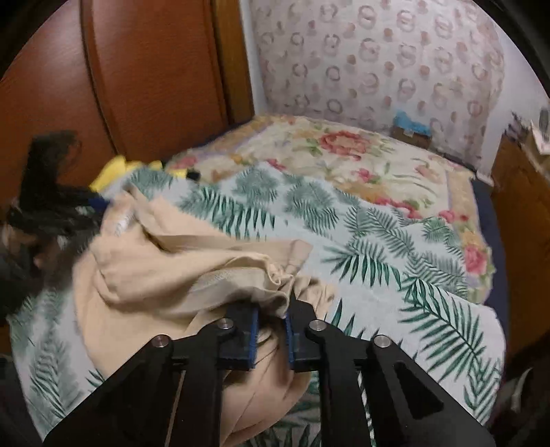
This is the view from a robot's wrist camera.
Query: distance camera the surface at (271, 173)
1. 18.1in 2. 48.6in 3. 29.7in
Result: 3.
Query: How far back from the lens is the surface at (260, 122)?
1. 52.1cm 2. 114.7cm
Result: 2.
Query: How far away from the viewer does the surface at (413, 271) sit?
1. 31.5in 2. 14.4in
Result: 2.
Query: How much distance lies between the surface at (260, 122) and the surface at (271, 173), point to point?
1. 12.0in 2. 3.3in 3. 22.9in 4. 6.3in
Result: 3.
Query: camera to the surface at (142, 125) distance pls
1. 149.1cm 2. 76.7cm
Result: 2.
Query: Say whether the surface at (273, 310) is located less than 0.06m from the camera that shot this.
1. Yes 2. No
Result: 2.
